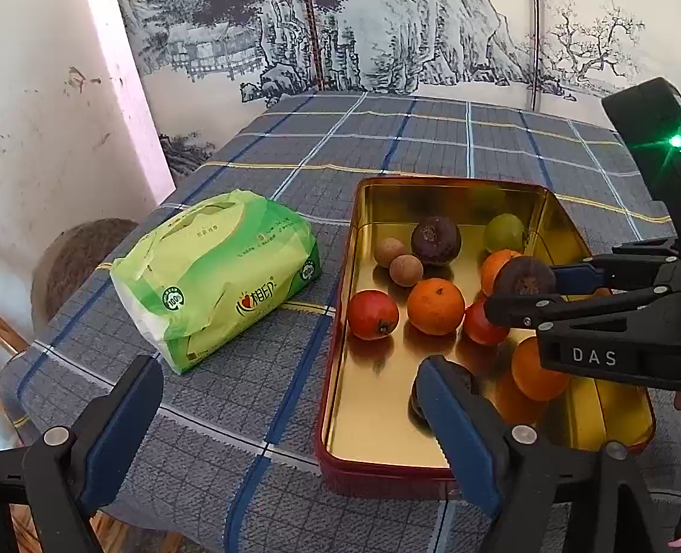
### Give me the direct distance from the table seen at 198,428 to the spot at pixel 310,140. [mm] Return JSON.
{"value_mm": 424}

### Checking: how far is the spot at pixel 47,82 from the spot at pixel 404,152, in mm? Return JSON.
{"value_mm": 830}

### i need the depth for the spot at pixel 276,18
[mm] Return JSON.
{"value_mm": 648}

